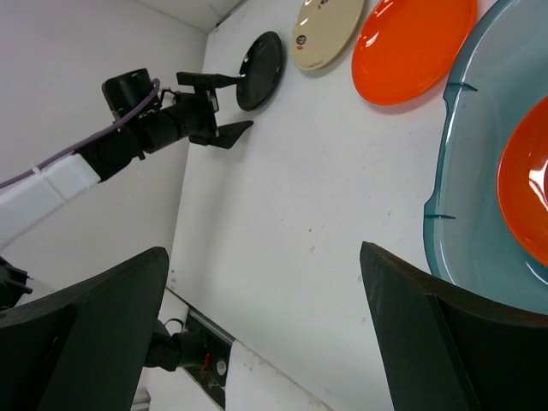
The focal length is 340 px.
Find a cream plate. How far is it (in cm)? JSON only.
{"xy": [326, 23], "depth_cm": 50.5}
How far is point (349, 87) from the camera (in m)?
0.451
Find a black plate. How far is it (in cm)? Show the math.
Pixel: (261, 68)
Opposite edges: (245, 110), (276, 33)
Span in pixels = √((276 − 245)² + (110 − 33)²) = 83 px
True span ≈ 14.6 cm
Depth = focal length × true span ÷ span in pixels = 340 × 14.6 ÷ 83 = 59.8 cm
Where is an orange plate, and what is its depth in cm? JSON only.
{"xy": [412, 38], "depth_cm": 37.5}
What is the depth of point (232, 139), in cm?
60.9
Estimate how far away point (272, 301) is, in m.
0.513
